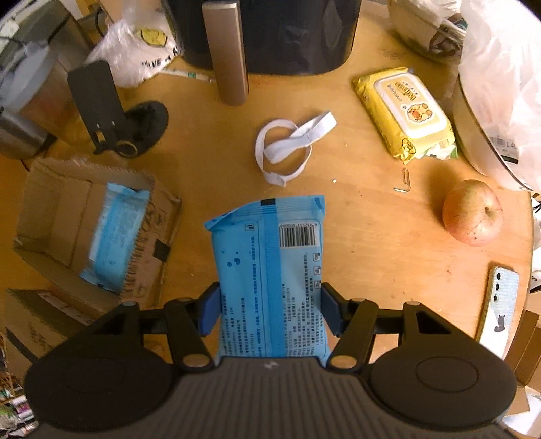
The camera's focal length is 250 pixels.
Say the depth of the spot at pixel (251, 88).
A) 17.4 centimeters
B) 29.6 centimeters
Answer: B
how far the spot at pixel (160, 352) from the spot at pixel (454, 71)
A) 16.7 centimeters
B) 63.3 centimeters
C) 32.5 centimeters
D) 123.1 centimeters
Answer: B
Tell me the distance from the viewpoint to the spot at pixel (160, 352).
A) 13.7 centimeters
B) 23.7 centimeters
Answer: B
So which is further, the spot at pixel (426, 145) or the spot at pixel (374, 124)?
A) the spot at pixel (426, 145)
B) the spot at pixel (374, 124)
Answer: B
